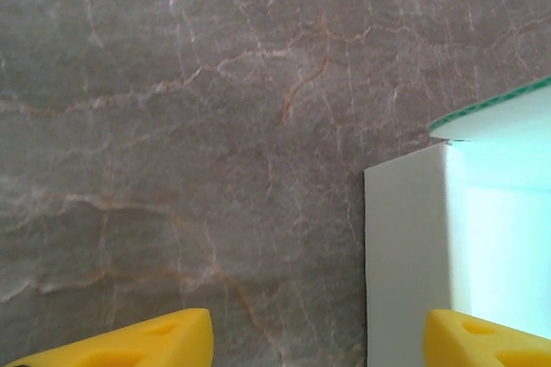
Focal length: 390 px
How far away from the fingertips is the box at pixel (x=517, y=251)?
11.5 cm
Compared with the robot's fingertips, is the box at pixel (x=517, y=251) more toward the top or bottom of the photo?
top
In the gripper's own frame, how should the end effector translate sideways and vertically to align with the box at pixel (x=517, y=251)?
right: 8.6 cm / down: 2.8 cm
